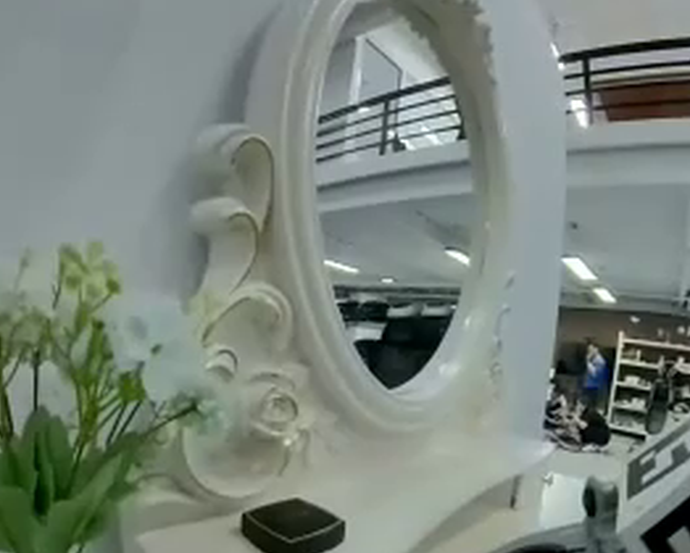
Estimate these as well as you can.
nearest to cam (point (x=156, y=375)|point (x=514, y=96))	Point (x=156, y=375)
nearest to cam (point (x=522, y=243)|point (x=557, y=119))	Point (x=522, y=243)
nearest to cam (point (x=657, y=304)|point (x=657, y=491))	Point (x=657, y=491)
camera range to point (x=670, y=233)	318.5 centimeters
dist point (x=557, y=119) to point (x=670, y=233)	304.6 centimeters
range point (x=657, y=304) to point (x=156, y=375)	574.9 centimeters
